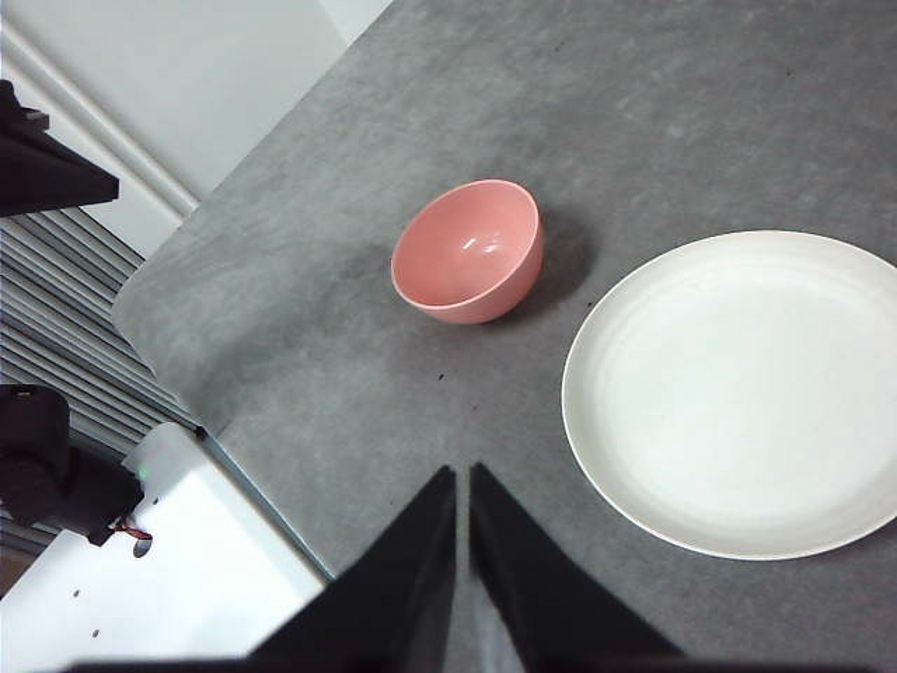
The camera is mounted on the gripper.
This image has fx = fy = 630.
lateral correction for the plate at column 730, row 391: Right
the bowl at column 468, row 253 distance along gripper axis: 0.405 metres
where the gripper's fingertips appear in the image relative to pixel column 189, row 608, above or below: Above
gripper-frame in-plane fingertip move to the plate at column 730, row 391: Right: 0.156 metres, down: 0.091 metres
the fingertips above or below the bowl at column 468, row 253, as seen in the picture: Below
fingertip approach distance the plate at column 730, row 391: 0.224 metres
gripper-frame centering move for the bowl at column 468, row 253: Right: 0.008 metres, down: 0.053 metres
